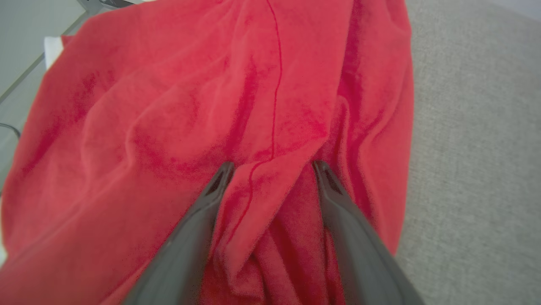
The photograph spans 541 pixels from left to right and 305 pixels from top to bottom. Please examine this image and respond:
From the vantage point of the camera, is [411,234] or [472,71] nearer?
[411,234]

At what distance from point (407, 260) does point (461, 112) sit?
8.4cm

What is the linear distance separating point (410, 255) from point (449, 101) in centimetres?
8.5

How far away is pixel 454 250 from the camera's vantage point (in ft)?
0.29

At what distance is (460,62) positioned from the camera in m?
0.12

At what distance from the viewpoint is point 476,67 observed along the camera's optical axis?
11.7cm

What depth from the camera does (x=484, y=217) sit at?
0.299 ft

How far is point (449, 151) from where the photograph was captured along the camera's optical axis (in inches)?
3.97

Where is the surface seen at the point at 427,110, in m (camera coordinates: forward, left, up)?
(0.108, -0.084, 0.027)

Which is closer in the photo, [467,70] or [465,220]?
[465,220]

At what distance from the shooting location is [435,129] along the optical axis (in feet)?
0.34

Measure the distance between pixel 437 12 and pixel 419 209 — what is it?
0.14 meters

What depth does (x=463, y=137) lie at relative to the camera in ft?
0.34

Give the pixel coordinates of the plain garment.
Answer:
[148,105]

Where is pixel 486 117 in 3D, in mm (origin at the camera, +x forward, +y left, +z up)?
(106, -118, 23)

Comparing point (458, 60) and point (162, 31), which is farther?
point (162, 31)

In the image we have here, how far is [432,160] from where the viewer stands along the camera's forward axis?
0.327 ft

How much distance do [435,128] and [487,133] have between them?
29 millimetres
